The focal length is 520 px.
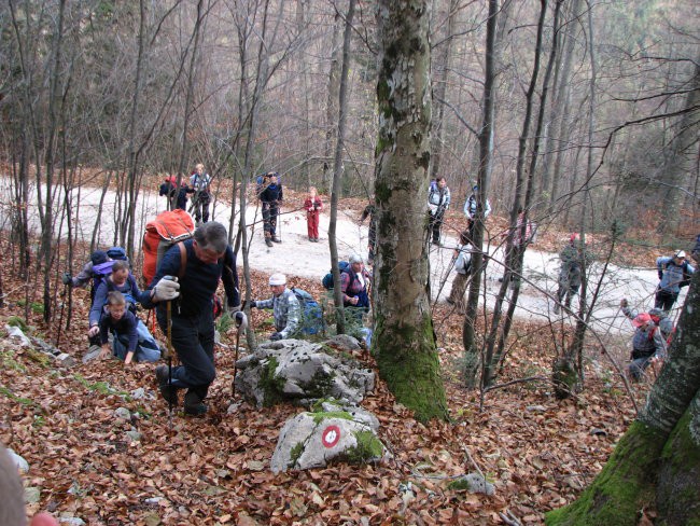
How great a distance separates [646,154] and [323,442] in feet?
16.9

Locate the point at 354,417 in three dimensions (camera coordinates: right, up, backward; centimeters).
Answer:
(4, -131, -443)

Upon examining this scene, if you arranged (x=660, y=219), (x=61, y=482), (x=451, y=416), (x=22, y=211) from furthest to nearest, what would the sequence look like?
(x=660, y=219) → (x=22, y=211) → (x=451, y=416) → (x=61, y=482)

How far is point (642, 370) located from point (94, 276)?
7940 millimetres

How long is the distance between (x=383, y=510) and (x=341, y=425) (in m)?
0.80

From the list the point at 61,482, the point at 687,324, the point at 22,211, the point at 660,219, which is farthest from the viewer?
the point at 660,219

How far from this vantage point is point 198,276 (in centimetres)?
494

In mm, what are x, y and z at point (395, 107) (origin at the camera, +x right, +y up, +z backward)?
(422, 1435, -4820)

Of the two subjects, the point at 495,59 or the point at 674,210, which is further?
the point at 674,210

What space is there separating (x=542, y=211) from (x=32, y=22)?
8.55 m

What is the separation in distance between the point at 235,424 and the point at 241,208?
4185 millimetres

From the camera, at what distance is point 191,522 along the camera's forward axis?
3516 mm

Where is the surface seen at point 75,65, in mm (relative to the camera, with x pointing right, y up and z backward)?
(-4704, 3392, -8969)

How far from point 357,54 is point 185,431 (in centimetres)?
1628

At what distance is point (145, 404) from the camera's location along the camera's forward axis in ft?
18.4

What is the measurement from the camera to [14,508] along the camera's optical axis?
3.76 ft

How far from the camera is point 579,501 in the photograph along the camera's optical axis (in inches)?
123

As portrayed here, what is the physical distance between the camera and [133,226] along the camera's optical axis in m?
10.0

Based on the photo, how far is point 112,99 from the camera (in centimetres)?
989

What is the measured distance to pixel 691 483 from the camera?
8.32ft

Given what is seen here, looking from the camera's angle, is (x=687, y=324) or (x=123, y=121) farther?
(x=123, y=121)

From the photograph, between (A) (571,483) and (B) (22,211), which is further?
(B) (22,211)

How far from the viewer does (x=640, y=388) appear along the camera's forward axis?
7566 mm
